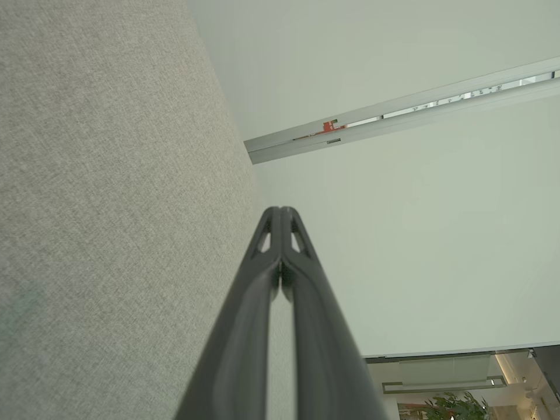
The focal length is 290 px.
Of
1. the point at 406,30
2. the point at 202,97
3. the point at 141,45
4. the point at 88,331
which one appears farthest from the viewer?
the point at 406,30

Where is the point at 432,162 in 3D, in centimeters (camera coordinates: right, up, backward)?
(38.9, 12.2, -72.4)

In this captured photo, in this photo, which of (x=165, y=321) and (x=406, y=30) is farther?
(x=406, y=30)

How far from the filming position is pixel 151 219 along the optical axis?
0.21m

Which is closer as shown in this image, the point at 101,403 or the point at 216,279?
the point at 101,403

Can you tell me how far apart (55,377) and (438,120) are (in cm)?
78.3

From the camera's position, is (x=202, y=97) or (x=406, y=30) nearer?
(x=202, y=97)

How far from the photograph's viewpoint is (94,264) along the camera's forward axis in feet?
0.53

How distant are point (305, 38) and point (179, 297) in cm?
61.6

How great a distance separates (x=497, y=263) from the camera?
863 millimetres

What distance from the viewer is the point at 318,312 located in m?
0.06

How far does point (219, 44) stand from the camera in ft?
2.12

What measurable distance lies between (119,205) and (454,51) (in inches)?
28.00

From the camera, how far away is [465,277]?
90.7cm

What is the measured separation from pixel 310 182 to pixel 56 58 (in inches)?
26.73

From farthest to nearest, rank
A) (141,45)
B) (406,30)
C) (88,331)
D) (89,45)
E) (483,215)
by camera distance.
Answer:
(483,215) → (406,30) → (141,45) → (89,45) → (88,331)

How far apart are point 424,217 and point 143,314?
801 millimetres

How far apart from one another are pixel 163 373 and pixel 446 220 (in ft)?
2.71

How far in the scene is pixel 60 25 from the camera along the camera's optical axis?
160 millimetres

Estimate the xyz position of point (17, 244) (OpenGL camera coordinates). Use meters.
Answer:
(-0.124, -0.017, -0.126)

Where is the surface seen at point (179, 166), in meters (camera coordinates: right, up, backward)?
(-0.090, 0.039, -0.249)

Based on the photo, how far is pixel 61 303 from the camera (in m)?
0.14

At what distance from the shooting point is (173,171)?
240mm
